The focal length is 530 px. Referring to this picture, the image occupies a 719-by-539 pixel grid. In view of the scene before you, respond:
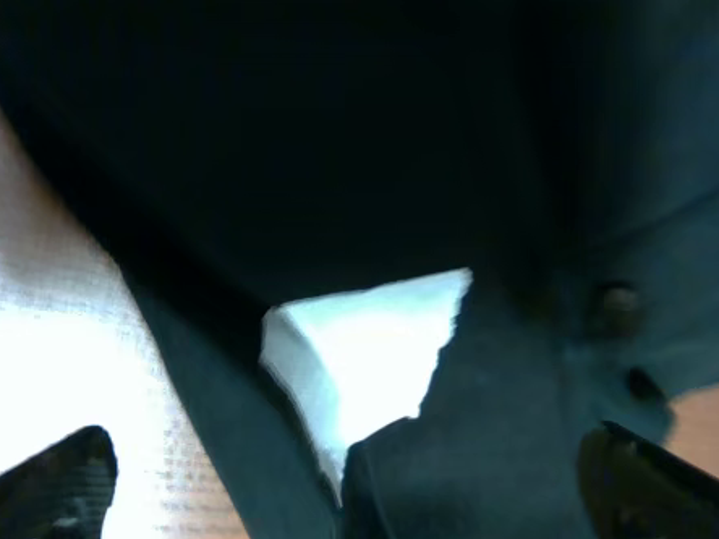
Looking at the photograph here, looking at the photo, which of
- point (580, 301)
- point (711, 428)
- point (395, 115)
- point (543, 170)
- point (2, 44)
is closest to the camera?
point (2, 44)

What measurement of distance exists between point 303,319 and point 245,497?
0.061 meters

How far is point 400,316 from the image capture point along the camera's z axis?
0.167 meters

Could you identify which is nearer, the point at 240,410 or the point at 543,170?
the point at 240,410

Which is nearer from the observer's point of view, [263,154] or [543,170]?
[263,154]

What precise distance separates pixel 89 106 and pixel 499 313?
0.462 ft

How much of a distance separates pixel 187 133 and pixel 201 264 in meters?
0.034

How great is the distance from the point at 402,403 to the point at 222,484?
0.062 m

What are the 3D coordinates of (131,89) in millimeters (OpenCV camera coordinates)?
(-53, -42, 122)

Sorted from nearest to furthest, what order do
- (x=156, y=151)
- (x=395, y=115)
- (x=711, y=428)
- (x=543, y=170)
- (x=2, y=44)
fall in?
(x=2, y=44) → (x=156, y=151) → (x=395, y=115) → (x=543, y=170) → (x=711, y=428)

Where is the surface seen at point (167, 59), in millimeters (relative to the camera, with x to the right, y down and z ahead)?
(-46, -50, 123)

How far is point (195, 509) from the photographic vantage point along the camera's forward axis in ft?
0.531

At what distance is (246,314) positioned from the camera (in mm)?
146

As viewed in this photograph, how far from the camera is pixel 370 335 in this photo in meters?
0.163

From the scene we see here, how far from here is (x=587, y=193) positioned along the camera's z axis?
0.599 ft

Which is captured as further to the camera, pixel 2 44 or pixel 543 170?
pixel 543 170

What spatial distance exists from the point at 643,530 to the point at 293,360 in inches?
3.90

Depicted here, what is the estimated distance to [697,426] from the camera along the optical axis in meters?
0.267

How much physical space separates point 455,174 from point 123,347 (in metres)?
0.108

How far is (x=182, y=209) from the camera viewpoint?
13.3 centimetres

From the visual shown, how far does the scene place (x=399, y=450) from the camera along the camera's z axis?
0.595 feet

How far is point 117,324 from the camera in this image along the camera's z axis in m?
0.135

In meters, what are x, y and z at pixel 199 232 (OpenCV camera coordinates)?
(-0.042, -0.010, 0.136)
